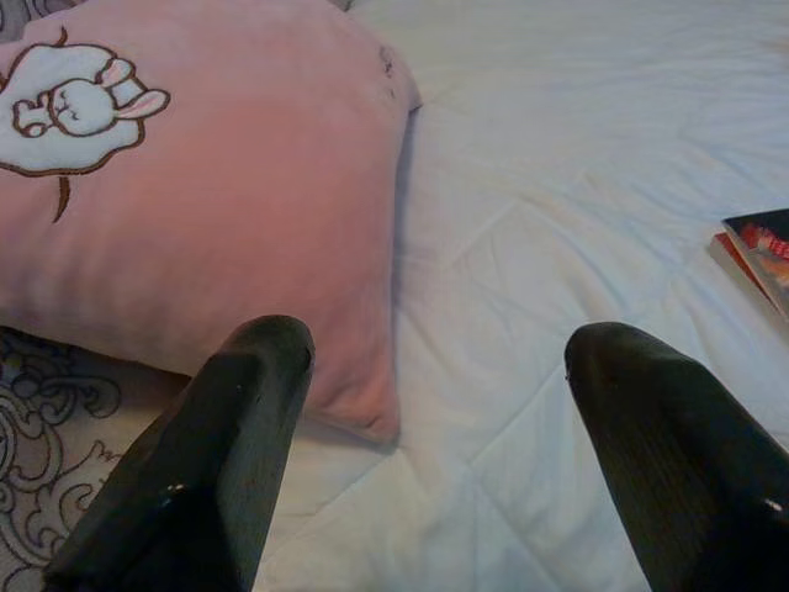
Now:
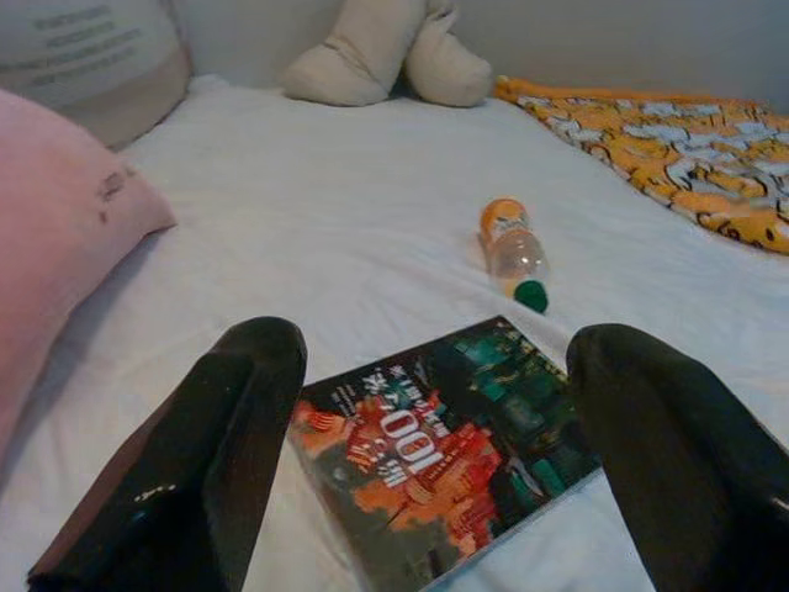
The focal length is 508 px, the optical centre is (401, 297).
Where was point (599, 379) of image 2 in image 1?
on the gripper
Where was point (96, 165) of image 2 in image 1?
[368, 39]
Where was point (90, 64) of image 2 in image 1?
out of view
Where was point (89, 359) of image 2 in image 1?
[410, 250]
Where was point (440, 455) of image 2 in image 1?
out of view
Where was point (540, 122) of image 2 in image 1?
out of view
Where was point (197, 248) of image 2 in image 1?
[460, 123]
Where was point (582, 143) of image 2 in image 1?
out of view
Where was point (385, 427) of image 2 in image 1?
out of view
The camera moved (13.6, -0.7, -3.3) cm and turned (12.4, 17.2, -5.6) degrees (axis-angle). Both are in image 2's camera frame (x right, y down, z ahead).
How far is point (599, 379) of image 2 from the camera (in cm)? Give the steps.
Match in image 1: it moves with the camera, so can't triangulate
Depth by eye ≈ 9.2 cm
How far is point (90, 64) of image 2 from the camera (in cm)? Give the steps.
Match in image 1: out of view, so can't triangulate
Depth by eye ≈ 72.4 cm
